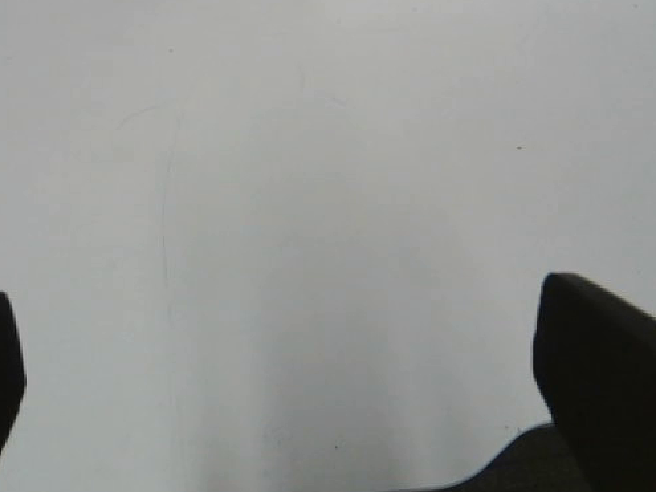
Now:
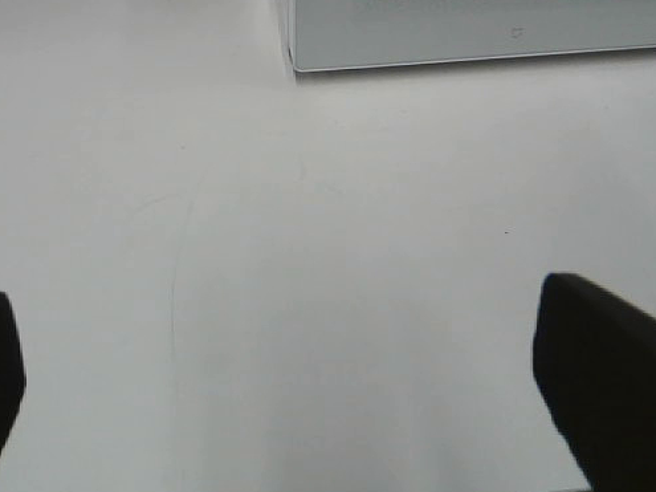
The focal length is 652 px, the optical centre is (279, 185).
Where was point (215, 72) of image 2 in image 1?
out of view
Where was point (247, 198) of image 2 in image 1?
[241, 108]
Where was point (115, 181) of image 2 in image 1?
[98, 87]
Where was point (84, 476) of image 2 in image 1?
[76, 403]
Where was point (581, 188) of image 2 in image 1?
[602, 98]
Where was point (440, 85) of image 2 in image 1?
out of view
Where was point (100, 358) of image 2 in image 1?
[88, 281]
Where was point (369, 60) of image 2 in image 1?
out of view
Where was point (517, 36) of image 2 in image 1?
out of view
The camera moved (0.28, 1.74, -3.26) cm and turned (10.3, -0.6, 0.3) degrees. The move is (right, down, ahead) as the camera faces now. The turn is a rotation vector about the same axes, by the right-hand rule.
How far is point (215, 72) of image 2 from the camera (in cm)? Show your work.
Match in image 1: out of view, so can't triangulate
Depth by eye ≈ 55.5 cm
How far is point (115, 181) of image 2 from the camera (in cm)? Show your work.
Match in image 1: (98, 87)
Lens distortion: small
Corrected for the turn = (98, 87) rotated by (-10.3, 0.6, -0.3) degrees = (107, 206)
Shift in y = 206 − 181 = 25 px
Pixels from centre = 206 − 185 = 21 px
Depth = (focal length × move down − pixels from centre × move ahead) / shift = (652 × 1.74 − 21 × (-3.26)) / 25 = (1134.48 − (-68.46)) / 25 = 1202.94 / 25 = 48.1 cm
